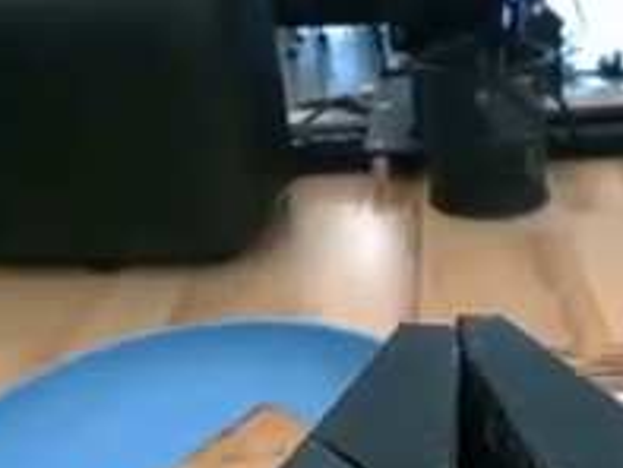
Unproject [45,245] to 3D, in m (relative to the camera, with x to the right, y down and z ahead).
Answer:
(-0.159, 0.006, 0.628)

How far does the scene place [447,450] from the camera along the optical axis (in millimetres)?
74

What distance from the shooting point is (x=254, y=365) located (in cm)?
44.1

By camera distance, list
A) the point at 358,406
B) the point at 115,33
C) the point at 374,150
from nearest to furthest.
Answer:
the point at 358,406
the point at 115,33
the point at 374,150

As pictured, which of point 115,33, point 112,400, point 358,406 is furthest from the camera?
point 115,33

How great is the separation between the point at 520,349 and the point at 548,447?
22 mm

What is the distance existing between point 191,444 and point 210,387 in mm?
32

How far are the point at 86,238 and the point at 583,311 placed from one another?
293 millimetres

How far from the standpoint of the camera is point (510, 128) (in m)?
0.648

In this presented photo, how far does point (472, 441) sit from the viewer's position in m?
0.091

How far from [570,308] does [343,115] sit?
1.304ft

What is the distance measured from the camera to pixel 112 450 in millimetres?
410

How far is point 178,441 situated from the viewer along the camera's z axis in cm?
41.5

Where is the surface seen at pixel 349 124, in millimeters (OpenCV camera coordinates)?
(31, -87, 807)

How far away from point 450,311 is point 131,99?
0.706 ft

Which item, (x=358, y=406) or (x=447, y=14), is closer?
(x=358, y=406)

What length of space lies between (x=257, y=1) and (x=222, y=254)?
156 mm

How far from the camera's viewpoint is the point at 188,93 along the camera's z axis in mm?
578

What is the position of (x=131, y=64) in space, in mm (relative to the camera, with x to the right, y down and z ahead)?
(-100, -95, 574)

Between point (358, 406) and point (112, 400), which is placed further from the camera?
point (112, 400)

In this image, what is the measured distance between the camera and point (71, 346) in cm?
54.5

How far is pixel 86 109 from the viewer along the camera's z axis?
0.589 metres

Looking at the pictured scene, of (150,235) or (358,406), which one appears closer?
(358,406)
